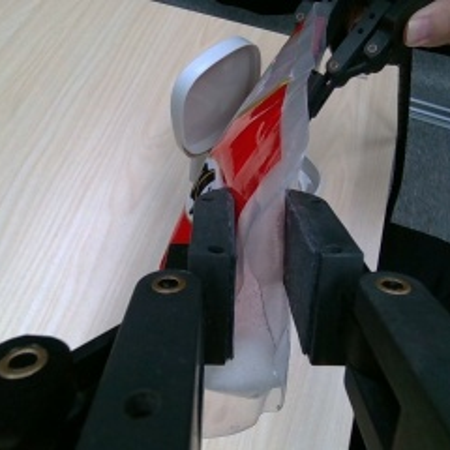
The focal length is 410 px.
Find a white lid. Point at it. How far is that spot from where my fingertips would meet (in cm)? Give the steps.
Where the fingertips would meet: pixel (266, 232), depth: about 11.2 cm
White lid: pixel (214, 83), depth: about 26.4 cm
Forward = object depth - fingertip depth = 26.4 - 11.2 = 15.2 cm
Right of the fingertips: about -2.0 cm
Down from the fingertips: about -9.4 cm
Distance = sqrt(forward^2 + right^2 + down^2) = sqrt(15.2^2 + (-2.0)^2 + (-9.4)^2) = 18.0 cm
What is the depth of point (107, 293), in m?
0.36
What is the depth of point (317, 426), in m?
0.33
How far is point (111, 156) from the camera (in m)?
0.42
